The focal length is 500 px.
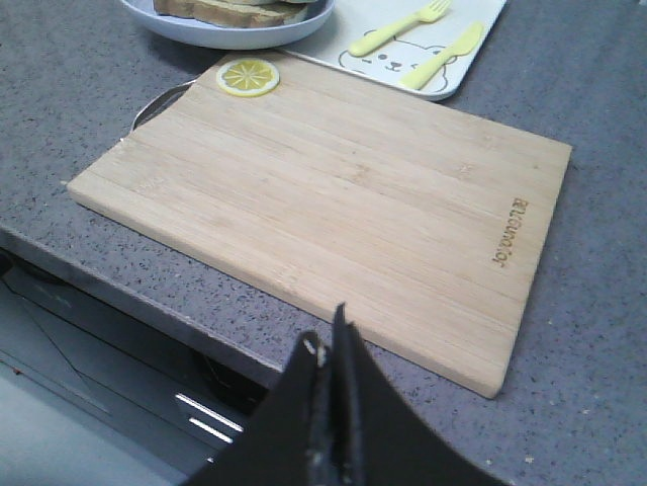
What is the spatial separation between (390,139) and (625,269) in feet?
0.656

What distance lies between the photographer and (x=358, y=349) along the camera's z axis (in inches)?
3.96

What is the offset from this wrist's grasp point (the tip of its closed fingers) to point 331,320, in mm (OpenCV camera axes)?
(4, 25, 203)

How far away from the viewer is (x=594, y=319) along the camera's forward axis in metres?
0.334

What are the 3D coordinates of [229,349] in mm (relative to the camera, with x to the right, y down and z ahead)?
(-57, 75, 315)

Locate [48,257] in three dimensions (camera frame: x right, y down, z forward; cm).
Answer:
(-19.5, 1.9, 35.9)

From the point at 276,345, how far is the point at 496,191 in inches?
8.05

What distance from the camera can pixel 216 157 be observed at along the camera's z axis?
396 millimetres

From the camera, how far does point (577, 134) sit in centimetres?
46.1

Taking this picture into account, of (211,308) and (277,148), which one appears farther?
(277,148)

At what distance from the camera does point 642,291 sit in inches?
13.80

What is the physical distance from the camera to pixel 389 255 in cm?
34.0

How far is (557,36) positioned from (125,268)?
52.5 centimetres

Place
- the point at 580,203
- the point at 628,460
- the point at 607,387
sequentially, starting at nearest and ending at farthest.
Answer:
the point at 628,460 < the point at 607,387 < the point at 580,203

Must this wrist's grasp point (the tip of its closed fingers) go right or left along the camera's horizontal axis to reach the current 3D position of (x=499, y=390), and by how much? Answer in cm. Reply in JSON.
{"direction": "right", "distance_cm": 10.5}

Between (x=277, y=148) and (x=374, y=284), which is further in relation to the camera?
(x=277, y=148)

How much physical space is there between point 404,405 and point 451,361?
8.97 inches

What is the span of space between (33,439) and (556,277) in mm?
1053

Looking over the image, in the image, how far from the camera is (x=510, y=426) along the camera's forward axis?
11.30 inches

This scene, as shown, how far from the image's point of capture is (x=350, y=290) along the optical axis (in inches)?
12.70

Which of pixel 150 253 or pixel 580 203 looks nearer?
pixel 150 253

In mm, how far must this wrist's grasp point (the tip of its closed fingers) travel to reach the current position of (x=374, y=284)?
212

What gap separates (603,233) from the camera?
0.384 metres

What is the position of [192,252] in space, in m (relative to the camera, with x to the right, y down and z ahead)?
(-0.089, 0.015, 0.347)

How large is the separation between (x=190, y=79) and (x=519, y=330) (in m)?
0.373

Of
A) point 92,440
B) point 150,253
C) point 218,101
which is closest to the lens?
point 150,253

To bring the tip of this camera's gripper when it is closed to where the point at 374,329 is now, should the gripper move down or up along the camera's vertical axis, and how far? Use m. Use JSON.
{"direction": "down", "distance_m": 0.028}
